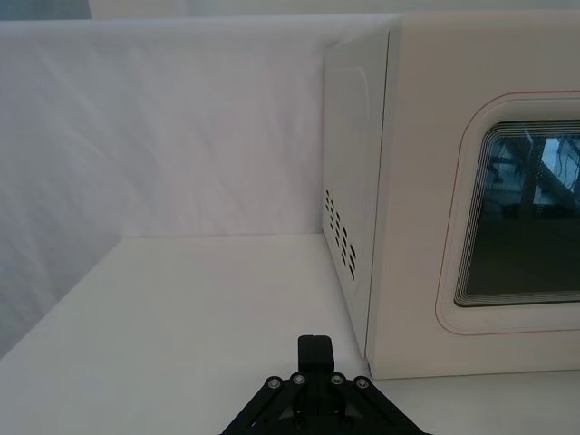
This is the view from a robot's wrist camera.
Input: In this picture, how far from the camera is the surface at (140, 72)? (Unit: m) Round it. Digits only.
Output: 0.45
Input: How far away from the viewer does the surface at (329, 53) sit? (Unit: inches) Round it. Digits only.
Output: 17
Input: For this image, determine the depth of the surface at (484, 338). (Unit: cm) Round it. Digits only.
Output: 24
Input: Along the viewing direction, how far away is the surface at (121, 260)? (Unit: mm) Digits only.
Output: 466
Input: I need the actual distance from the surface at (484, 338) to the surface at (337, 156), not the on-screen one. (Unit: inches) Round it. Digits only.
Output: 8
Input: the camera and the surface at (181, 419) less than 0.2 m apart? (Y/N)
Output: N
